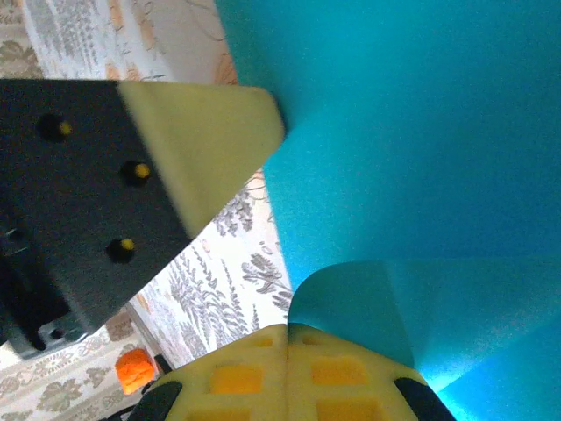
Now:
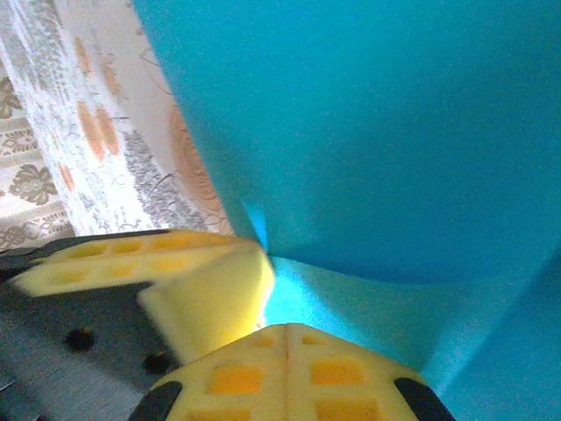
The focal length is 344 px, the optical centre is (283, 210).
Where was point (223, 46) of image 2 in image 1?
out of view
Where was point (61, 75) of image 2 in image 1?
[90, 36]
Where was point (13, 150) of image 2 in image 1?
hidden
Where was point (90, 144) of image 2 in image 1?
hidden
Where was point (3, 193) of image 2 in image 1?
hidden
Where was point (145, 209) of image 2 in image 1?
hidden
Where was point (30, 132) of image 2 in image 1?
hidden
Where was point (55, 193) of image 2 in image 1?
hidden
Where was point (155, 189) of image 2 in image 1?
hidden
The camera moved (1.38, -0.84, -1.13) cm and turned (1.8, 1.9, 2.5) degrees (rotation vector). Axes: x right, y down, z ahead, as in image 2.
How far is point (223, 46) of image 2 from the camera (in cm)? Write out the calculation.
In image 1: out of view, so can't triangulate
Estimated depth ≈ 8.7 cm
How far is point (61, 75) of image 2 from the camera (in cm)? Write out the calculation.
In image 1: (90, 36)
Lens distortion: small
Without the rotation = (90, 36) rotated by (-1.8, -1.9, -2.5) degrees = (70, 55)
Parallax in y = 55 − 75 = -20 px
Pixels from centre = 55 − 210 = -155 px
Depth = (focal length × move down − pixels from centre × move ahead) ÷ parallax = (344 × (-0.84) − (-155) × (-1.13)) ÷ (-20) = (-288.96 − 175.15) ÷ (-20) = -464.11 ÷ (-20) = 23.2 cm
